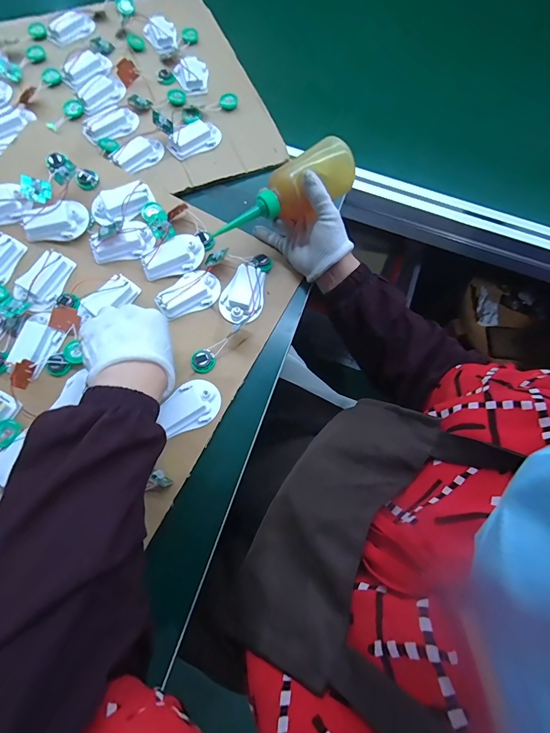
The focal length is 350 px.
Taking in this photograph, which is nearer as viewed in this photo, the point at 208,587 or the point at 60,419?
the point at 60,419

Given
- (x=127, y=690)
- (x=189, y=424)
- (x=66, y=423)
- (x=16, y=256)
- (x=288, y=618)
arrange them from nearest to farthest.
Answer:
(x=127, y=690), (x=288, y=618), (x=66, y=423), (x=189, y=424), (x=16, y=256)

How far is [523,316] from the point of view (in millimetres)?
775

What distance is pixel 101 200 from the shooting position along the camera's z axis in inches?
17.35

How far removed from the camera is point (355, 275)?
408 mm

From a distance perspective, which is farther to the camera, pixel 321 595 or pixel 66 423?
pixel 66 423

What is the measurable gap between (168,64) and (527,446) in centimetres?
70.4

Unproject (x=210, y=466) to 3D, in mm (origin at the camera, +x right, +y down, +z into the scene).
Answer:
(-71, 110, 381)

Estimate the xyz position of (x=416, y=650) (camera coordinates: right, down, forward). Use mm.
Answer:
(67, 135, 164)

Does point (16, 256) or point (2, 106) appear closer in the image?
point (16, 256)

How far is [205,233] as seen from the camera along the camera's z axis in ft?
1.474

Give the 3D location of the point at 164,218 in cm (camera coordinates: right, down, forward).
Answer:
(-13.8, -18.5, 43.2)

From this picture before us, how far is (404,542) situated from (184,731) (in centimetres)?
15.3

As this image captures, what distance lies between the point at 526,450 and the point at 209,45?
734 millimetres

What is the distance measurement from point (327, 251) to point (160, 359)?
23.1 cm

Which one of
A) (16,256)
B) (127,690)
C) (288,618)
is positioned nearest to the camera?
(127,690)

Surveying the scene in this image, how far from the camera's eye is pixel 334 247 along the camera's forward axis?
1.319 feet

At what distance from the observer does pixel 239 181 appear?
1.607 ft

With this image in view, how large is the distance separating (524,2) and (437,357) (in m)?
1.096

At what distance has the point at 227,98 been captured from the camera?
0.521 metres

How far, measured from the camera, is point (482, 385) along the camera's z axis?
329 mm

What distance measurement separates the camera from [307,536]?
248 mm

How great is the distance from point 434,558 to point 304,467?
0.408ft
